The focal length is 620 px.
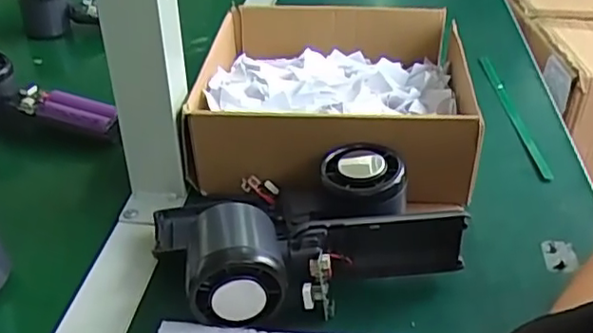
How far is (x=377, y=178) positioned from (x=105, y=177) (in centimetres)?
22.5

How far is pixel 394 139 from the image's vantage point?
40.9 centimetres

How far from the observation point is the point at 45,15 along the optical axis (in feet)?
2.38

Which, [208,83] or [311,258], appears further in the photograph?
[208,83]

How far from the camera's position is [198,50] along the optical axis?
71.2 cm

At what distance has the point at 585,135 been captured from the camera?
0.82 meters

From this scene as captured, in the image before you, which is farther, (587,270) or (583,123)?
(583,123)

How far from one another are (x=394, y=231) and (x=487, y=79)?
29.7 cm

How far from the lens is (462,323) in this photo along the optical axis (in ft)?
1.22

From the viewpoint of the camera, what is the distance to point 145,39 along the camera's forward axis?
38.5 cm

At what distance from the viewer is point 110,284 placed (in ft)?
1.28

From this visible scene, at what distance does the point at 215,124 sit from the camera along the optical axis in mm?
417

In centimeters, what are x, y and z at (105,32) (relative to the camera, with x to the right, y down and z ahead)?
(-12.0, -8.4, 38.8)

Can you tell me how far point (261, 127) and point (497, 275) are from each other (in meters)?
0.18

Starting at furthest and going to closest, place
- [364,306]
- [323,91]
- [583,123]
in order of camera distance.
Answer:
1. [583,123]
2. [323,91]
3. [364,306]

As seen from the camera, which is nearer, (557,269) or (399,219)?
(399,219)

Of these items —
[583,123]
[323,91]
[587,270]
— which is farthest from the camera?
[583,123]

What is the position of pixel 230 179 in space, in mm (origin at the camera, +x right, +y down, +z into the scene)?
(-47, 10, 443)

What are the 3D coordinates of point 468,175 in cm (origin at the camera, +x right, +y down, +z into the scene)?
(11.9, 0.7, 43.2)

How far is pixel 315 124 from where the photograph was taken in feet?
1.35

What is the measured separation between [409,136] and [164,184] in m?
0.18

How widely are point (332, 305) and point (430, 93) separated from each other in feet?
0.74
